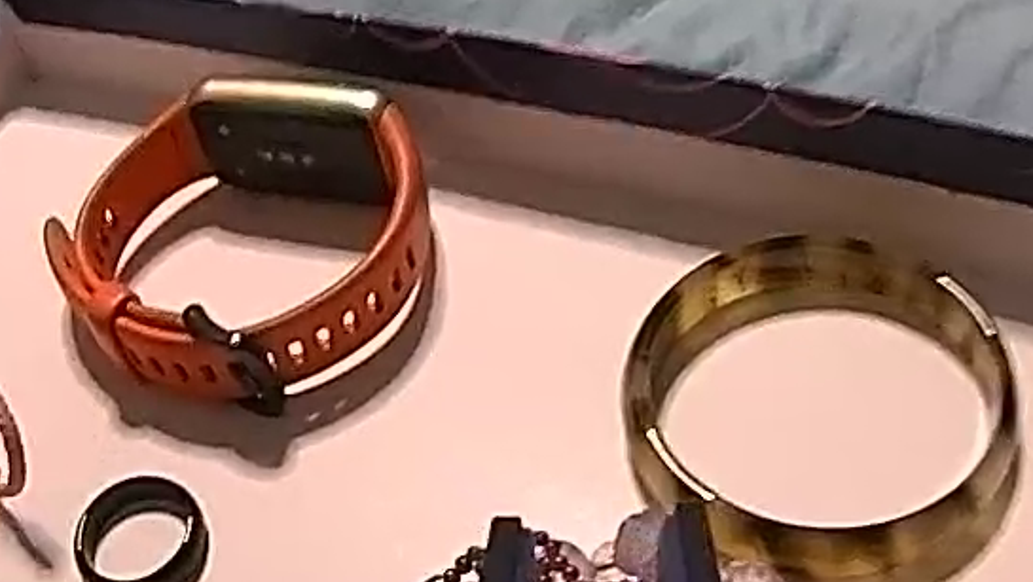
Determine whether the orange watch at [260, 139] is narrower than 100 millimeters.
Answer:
Yes.
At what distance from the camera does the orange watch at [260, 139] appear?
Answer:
21.6 centimeters.
